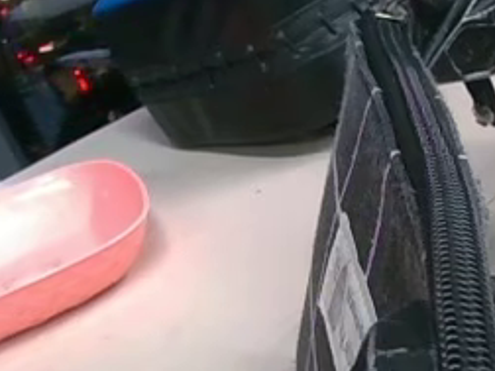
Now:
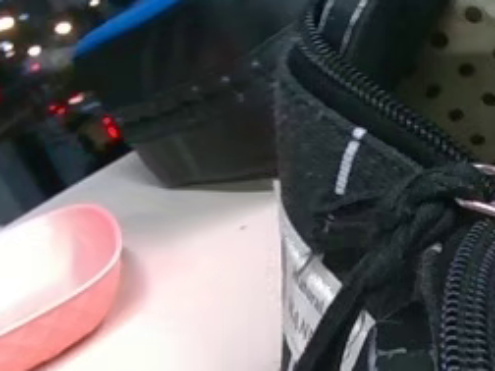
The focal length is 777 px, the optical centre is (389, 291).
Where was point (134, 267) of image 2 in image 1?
[154, 224]
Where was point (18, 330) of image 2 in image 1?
[52, 277]
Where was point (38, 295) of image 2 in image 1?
[58, 245]
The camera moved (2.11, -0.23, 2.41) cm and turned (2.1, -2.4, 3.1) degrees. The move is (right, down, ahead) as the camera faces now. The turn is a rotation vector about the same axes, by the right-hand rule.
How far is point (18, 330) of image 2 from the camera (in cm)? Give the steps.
In image 1: (52, 277)
Lens distortion: small
Without the rotation = (52, 277) rotated by (-2.1, 2.4, -3.1) degrees = (90, 323)
Disparity in x = 90 - 18 = 72 px
Pixels from centre = 90 - 389 = -299 px
Depth = (focal length × move right - pixels from centre × move ahead) / disparity = (777 × 2.11 - (-299) × 2.41) / 72 = (1639.47 - (-720.59)) / 72 = 2360.06 / 72 = 32.8 cm
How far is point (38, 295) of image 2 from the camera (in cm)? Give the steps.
In image 1: (58, 245)
Lens distortion: small
Without the rotation = (58, 245) rotated by (-2.1, 2.4, -3.1) degrees = (95, 291)
Disparity in x = 95 - 38 = 57 px
Pixels from centre = 95 - 389 = -294 px
Depth = (focal length × move right - pixels from centre × move ahead) / disparity = (777 × 2.11 - (-294) × 2.41) / 57 = (1639.47 - (-708.54)) / 57 = 2348.01 / 57 = 41.2 cm
